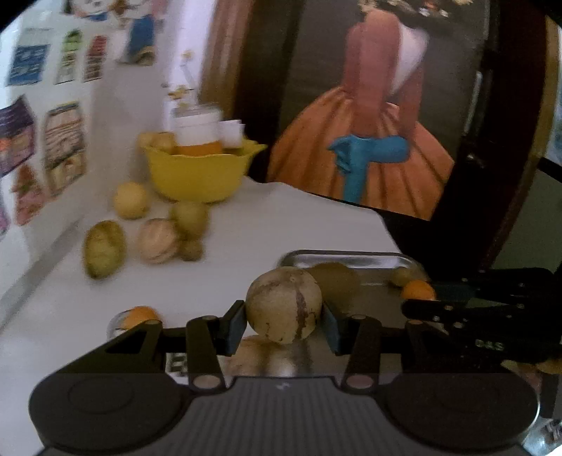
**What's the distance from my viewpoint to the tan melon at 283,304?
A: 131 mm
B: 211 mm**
A: 131 mm

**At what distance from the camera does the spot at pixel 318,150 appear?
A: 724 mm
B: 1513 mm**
A: 724 mm

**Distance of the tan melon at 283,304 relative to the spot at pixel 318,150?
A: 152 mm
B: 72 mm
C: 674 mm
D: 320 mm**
C: 674 mm

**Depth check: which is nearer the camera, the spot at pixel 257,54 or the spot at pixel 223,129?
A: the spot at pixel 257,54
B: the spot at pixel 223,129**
B: the spot at pixel 223,129

